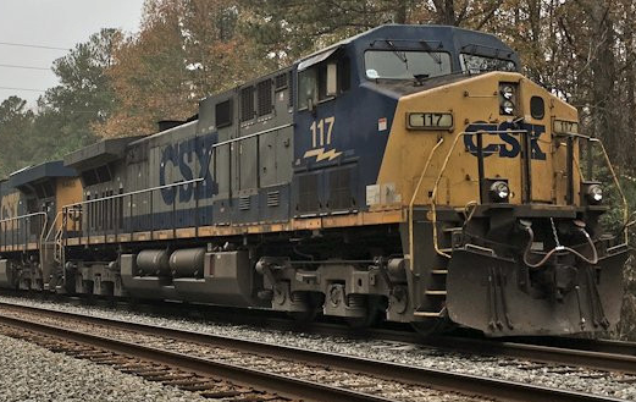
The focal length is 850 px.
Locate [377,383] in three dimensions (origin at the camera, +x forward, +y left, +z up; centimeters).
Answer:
(779, -53, -164)

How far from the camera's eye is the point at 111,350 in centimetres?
1036

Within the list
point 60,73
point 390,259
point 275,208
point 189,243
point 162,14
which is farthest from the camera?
point 60,73

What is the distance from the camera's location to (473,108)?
10.3 meters

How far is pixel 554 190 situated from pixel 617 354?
84.2 inches

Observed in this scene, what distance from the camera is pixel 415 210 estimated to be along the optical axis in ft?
32.0

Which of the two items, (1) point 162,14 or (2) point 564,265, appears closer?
(2) point 564,265

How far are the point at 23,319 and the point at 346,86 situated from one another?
7216 millimetres

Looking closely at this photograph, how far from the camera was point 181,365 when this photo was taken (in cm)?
878

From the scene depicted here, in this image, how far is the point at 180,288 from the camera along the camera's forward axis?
1509cm

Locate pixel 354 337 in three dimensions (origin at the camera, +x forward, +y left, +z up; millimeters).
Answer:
(11513, -476, -1831)

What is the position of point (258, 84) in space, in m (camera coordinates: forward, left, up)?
(13.47, 0.96, 1.85)

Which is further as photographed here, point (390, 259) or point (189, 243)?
point (189, 243)

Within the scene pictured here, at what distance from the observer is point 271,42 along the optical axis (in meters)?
23.8

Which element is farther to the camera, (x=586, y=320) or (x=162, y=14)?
(x=162, y=14)

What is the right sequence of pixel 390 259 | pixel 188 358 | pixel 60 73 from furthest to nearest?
pixel 60 73 > pixel 390 259 > pixel 188 358

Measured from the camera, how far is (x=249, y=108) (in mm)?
13704

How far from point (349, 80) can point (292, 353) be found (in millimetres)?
3753

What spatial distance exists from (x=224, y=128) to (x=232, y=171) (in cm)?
93

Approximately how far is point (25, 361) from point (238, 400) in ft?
12.0

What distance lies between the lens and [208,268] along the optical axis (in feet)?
45.9

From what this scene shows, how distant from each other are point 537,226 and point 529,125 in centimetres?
127

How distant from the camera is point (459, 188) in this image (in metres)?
10.1
